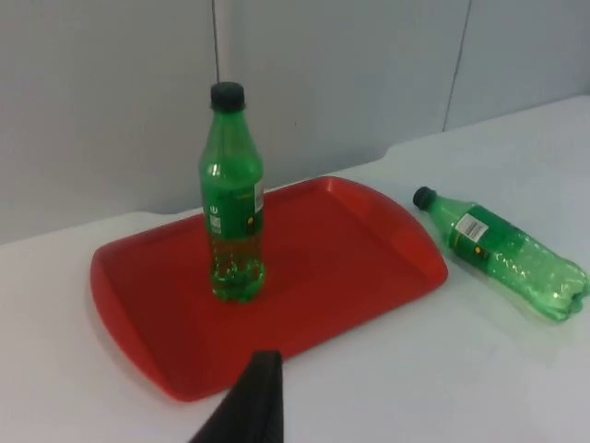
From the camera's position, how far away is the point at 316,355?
1.872 ft

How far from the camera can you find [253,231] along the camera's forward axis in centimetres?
55.9

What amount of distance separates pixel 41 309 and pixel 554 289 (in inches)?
21.35

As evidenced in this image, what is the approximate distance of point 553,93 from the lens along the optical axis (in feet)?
3.460

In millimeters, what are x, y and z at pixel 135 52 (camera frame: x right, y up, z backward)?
(-179, 197, -624)

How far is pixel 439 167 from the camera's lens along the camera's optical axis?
2.870 ft

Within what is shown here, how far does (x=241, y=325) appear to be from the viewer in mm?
591

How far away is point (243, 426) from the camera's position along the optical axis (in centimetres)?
8.2

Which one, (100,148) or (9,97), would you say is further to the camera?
(100,148)

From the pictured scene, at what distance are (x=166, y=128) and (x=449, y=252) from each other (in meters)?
0.384

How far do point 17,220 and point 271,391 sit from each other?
26.41 inches

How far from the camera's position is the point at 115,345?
1.866 ft

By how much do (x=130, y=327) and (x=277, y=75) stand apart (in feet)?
1.213

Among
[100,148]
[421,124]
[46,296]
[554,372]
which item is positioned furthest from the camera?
[421,124]

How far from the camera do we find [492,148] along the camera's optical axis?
93.4cm

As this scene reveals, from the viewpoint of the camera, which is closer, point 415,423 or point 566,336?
point 415,423

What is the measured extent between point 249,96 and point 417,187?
0.279 meters

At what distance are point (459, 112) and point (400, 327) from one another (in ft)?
1.594

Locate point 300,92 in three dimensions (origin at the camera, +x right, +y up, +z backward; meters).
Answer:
(0.002, 0.188, -0.765)

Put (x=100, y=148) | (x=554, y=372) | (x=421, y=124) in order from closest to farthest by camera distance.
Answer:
(x=554, y=372) < (x=100, y=148) < (x=421, y=124)

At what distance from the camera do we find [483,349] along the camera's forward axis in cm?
58.8

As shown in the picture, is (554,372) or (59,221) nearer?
(554,372)

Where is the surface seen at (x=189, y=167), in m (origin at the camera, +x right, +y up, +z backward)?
(-0.145, 0.085, -0.749)
